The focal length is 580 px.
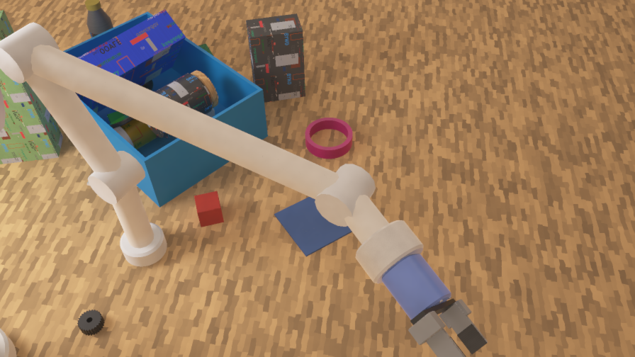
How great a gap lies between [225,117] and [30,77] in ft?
1.198

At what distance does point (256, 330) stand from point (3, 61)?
50.7 cm

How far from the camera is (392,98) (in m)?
1.240

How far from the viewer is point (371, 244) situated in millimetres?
670

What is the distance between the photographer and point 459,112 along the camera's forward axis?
1207mm

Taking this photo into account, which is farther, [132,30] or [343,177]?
[132,30]

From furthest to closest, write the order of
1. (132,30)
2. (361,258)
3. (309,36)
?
(309,36) → (132,30) → (361,258)

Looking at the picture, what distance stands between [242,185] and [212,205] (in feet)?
0.330

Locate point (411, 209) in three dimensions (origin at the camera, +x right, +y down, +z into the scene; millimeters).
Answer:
(168, 55, 1037)

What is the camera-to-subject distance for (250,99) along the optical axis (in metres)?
1.069

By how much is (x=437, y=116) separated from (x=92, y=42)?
0.729 m

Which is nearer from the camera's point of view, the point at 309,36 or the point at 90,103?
the point at 90,103

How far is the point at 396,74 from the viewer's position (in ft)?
4.256

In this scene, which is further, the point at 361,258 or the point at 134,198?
the point at 134,198

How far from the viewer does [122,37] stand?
106.4cm

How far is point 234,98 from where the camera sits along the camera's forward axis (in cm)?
117.2

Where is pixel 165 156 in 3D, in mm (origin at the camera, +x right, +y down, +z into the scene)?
(-258, -38, 987)

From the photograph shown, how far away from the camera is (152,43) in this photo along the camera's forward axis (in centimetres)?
108.3

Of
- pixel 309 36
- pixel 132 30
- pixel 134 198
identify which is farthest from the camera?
pixel 309 36

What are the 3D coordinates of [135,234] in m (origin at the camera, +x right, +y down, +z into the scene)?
(-0.287, 0.088, 0.917)

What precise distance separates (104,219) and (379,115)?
57.4cm

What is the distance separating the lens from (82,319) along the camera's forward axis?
0.881 metres

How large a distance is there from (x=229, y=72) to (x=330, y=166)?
26.6 centimetres
